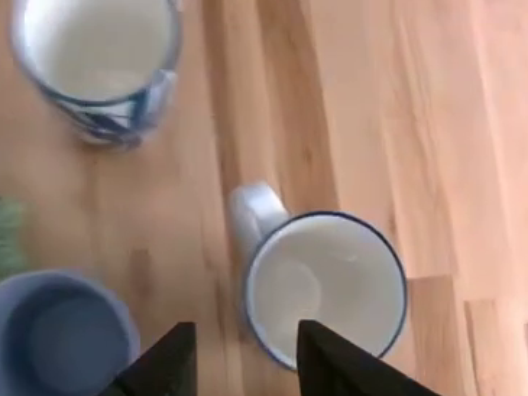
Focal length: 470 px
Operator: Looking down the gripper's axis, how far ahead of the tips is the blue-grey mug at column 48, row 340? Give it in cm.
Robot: Around 18.7 centimeters.
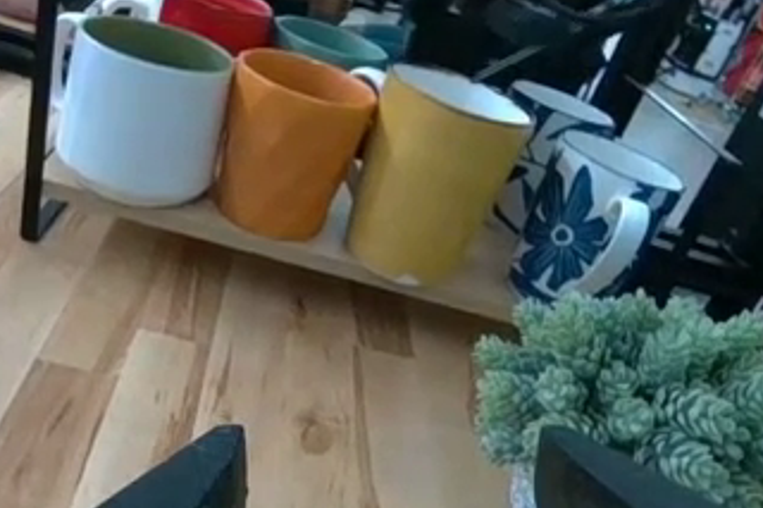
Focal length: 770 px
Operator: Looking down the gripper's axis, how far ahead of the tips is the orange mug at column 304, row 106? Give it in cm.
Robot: Around 36.2 centimeters.
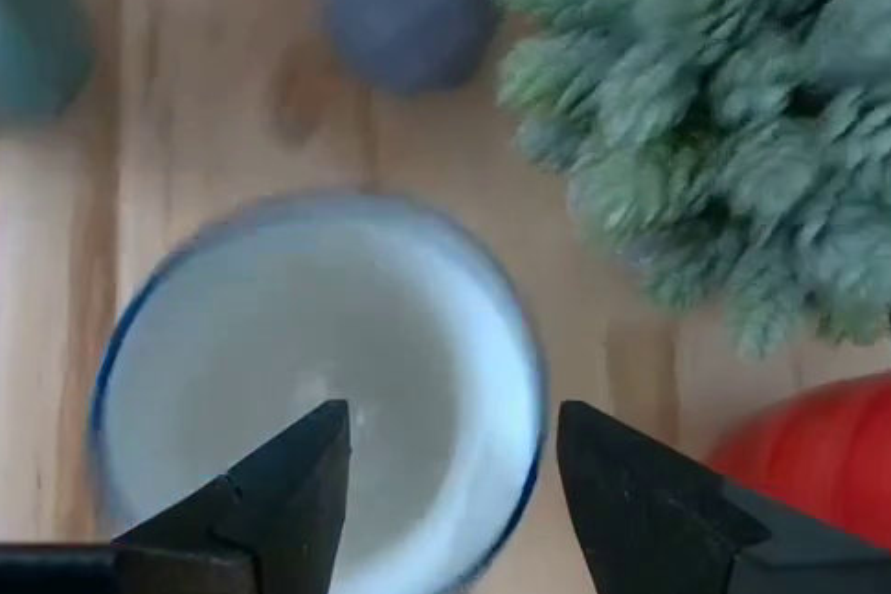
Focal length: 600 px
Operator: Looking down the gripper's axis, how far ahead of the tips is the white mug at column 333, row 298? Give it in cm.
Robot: Around 1.7 centimeters.
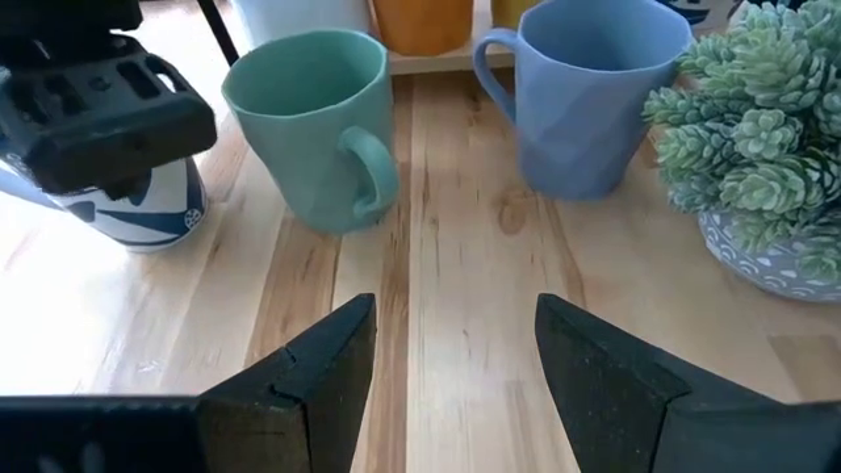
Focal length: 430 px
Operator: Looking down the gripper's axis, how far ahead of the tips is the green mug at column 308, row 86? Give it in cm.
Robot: Around 18.6 centimeters.
